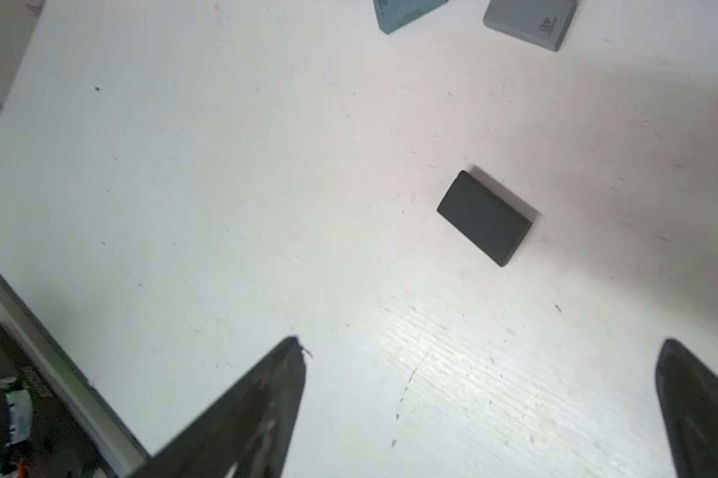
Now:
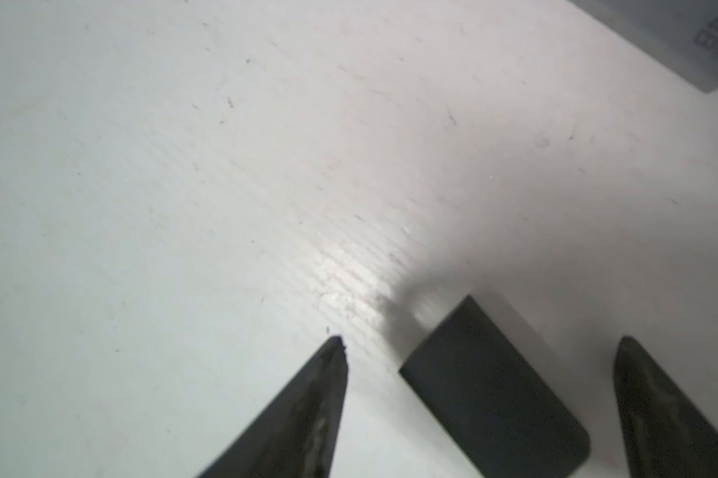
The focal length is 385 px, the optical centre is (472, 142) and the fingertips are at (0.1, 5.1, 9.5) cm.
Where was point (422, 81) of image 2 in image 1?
[435, 80]
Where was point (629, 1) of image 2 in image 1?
[511, 20]
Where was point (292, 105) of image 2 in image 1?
[377, 108]
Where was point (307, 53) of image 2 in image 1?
[382, 83]
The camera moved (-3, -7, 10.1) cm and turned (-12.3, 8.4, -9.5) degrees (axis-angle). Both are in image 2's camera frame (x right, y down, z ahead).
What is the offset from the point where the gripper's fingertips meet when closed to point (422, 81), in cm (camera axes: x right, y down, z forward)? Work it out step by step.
In image 1: (435, 80)
Lens distortion: small
Without the rotation = (435, 80) rotated by (12.3, -8.4, 9.5) degrees = (392, -23)
Disparity in y = -23 - 81 = -104 px
Pixels from centre = -23 - 142 = -165 px
Depth = (focal length × move down - pixels from centre × move ahead) / disparity = (385 × (-7) - (-165) × 10.1) / (-104) = (-2695 - (-1666.5)) / (-104) = -1028.5 / (-104) = 9.9 cm
Right of the camera = (x - centre x) × depth / focal length = (422 - 472) × 9.9 / 385 = -1.3 cm
Down from the camera = (y - centre y) × depth / focal length = (81 - 142) × 9.9 / 385 = -1.6 cm
Offset = (right, down, depth) - fingertips = (-1.3, -1.6, 9.9) - (0.1, 5.1, 9.5) = (-1.4, -6.7, 0.4) cm
Would the fingertips close on that exact spot? no
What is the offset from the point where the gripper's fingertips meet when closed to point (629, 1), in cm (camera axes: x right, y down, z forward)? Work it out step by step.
In image 1: (511, 20)
Lens distortion: small
Without the rotation = (511, 20) rotated by (12.3, -8.4, 9.5) degrees = (484, -73)
Disparity in x = 484 - 629 = -145 px
Pixels from centre = 484 - 472 = 12 px
Depth = (focal length × move right - pixels from centre × move ahead) / disparity = (385 × (-3) - 12 × 10.1) / (-145) = (-1155 - 121.2) / (-145) = -1276.2 / (-145) = 8.8 cm
Right of the camera ≈ 3.6 cm
Down from the camera ≈ -3.0 cm
Offset = (right, down, depth) - fingertips = (3.6, -3.0, 8.8) - (0.1, 5.1, 9.5) = (3.5, -8.1, -0.7) cm
Would the fingertips close on that exact spot? no
